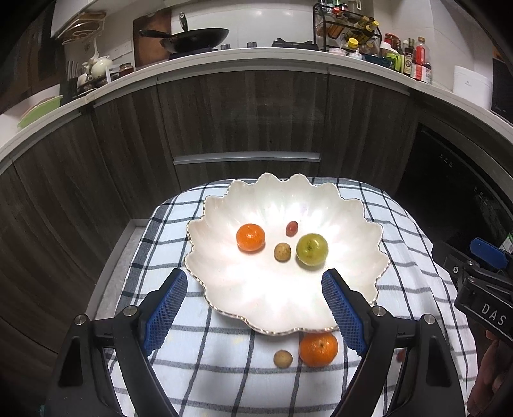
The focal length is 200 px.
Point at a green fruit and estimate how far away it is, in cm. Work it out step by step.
Pixel: (312, 246)
Endpoints: (312, 233), (312, 266)
Size in pixels = 266 - 233 = 33 px
True size ≈ 4.6 cm
Depth = focal length × true size / size in pixels = 200 × 4.6 / 33 = 27.9 cm
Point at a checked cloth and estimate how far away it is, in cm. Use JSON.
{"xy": [212, 367], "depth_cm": 18.5}
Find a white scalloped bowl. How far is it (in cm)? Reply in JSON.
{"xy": [276, 297], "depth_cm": 25.2}
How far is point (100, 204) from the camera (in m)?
0.713
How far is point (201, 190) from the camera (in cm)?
44.5
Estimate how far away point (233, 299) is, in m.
0.237
